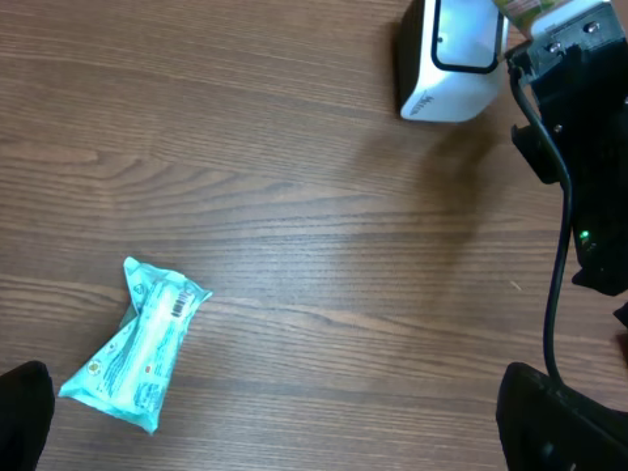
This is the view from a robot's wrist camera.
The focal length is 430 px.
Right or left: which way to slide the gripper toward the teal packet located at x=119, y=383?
Should be left.

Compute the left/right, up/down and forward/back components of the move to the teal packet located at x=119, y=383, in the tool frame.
Move the gripper 4.6 inches left, 7.1 inches down and 7.0 inches forward.

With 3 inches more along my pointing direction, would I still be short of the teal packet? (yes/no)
yes

